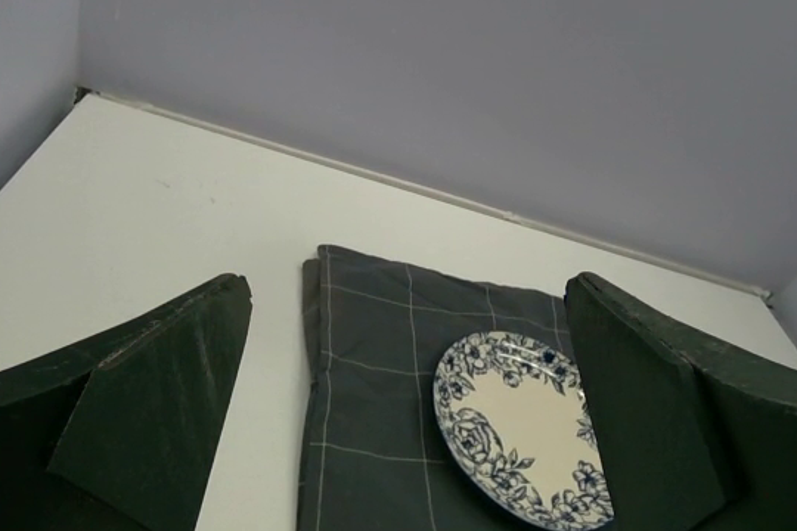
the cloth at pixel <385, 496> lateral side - left
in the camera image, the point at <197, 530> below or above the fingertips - below
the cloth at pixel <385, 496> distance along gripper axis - 3.4 centimetres
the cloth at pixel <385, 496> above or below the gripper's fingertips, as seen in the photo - below
